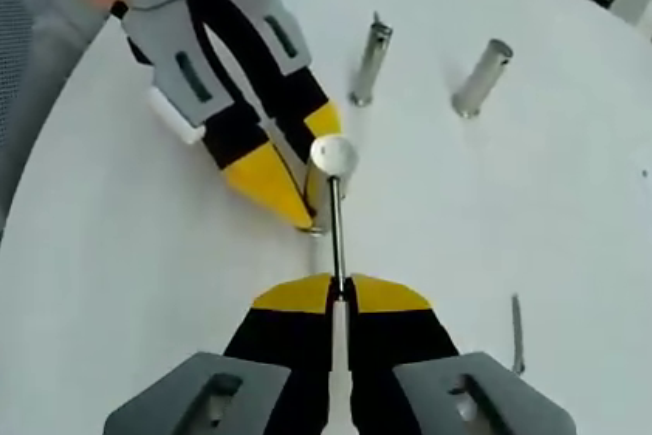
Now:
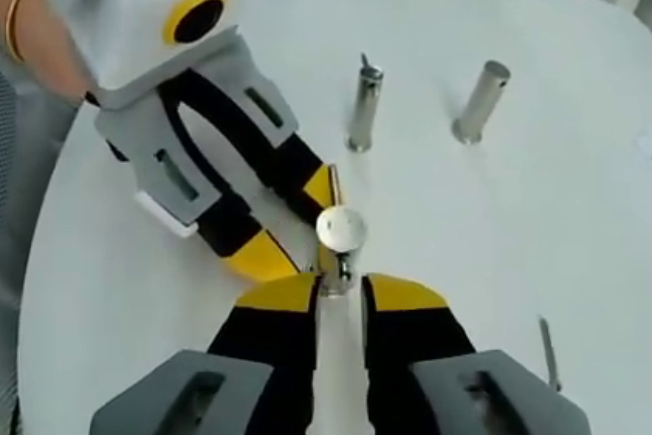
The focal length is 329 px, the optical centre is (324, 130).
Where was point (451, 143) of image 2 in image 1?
[448, 113]
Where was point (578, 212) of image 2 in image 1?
[562, 202]
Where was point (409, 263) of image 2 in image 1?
[393, 216]
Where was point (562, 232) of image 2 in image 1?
[545, 217]
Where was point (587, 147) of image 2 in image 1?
[580, 145]
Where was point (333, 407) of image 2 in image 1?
hidden
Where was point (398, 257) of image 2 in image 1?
[383, 208]
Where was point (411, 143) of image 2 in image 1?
[410, 106]
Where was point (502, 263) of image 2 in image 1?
[482, 233]
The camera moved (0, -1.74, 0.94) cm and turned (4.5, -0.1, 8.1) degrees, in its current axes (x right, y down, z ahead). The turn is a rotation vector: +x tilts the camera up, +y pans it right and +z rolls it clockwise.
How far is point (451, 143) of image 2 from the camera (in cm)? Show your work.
Match in image 1: (448, 113)
Lens distortion: too large to triangulate
Depth by eye ≈ 23.1 cm
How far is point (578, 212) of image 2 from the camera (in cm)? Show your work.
Match in image 1: (562, 202)
Lens distortion: too large to triangulate
Depth by eye ≈ 19.0 cm
